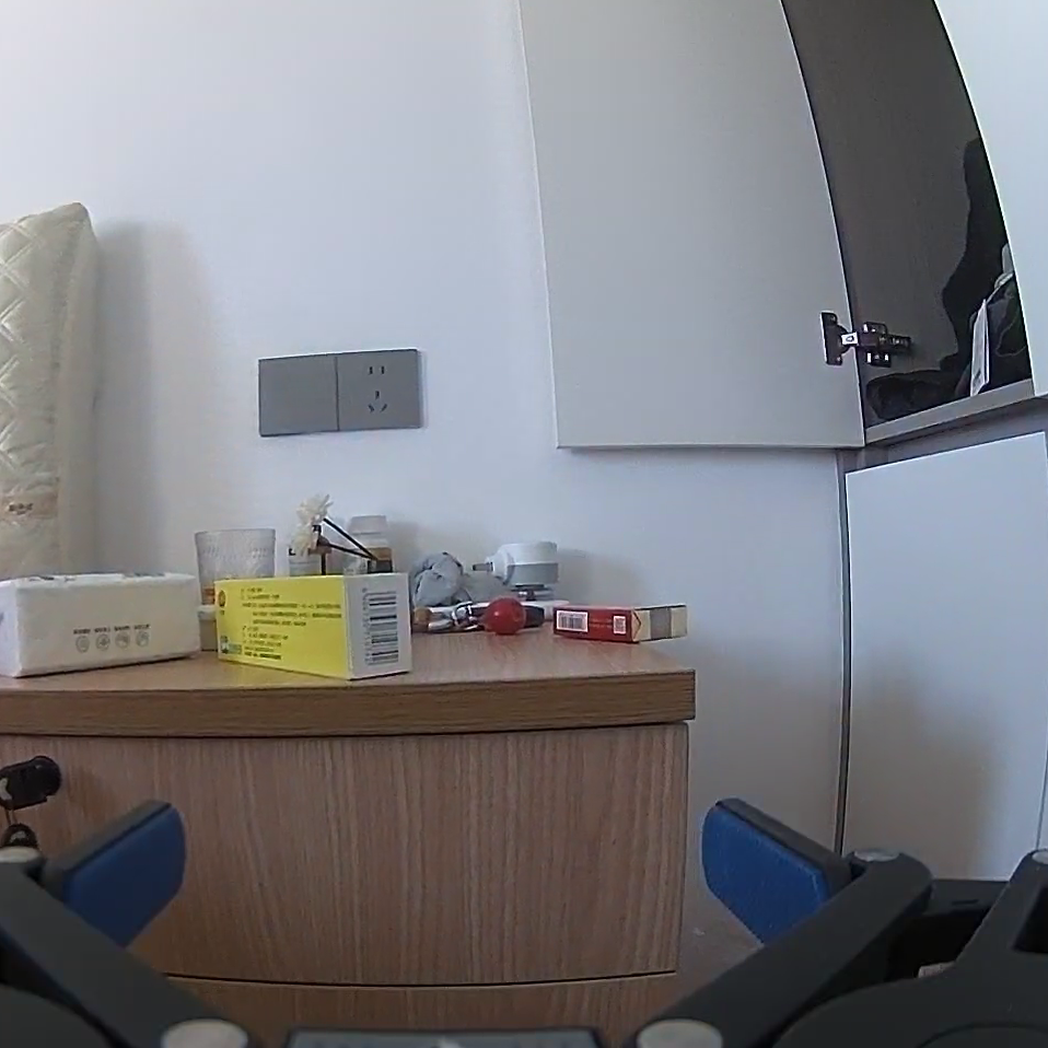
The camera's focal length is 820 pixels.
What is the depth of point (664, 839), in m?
0.39
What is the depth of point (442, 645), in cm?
54.5
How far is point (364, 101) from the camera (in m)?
0.81
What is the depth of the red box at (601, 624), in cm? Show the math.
True span ≈ 9.4 cm
Opposite edges: (554, 625), (686, 623)
Span in the image = √((686 − 554)² + (625 − 623)²) = 132 px
Depth = focal length × true span ÷ span in the image = 820 × 9.4 ÷ 132 = 58.4 cm
